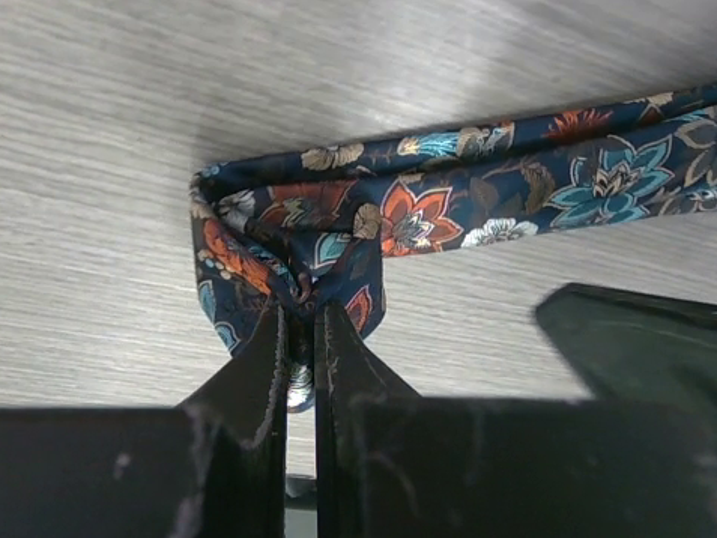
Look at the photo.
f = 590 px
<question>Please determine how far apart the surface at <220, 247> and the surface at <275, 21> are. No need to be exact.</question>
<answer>61 mm</answer>
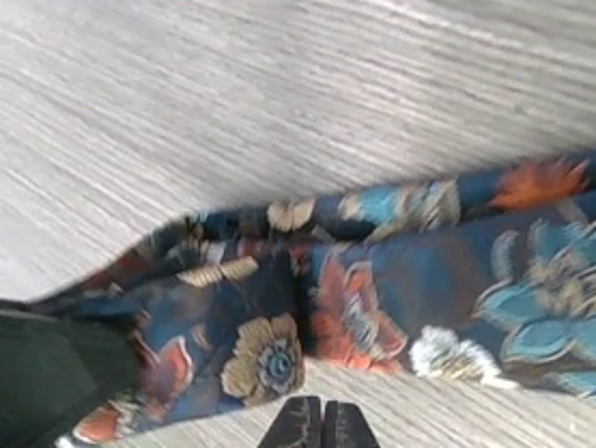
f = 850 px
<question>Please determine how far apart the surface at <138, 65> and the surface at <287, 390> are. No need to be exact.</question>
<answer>103 mm</answer>
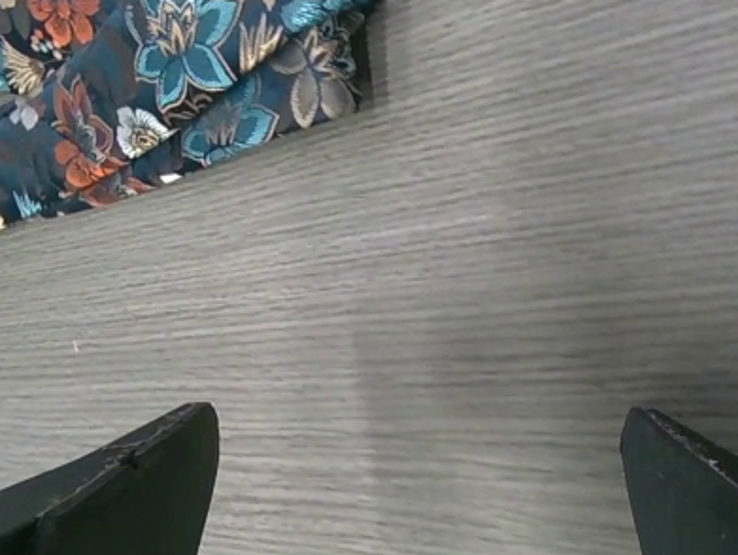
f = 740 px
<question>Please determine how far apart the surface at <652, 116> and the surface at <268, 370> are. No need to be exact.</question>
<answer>122 mm</answer>
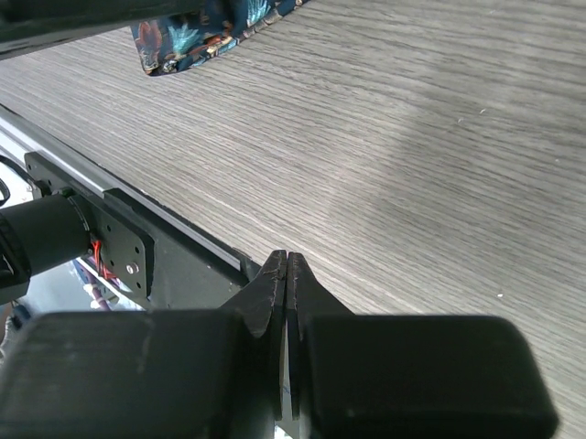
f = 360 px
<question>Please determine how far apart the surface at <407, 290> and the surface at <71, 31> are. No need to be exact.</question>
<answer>167 mm</answer>
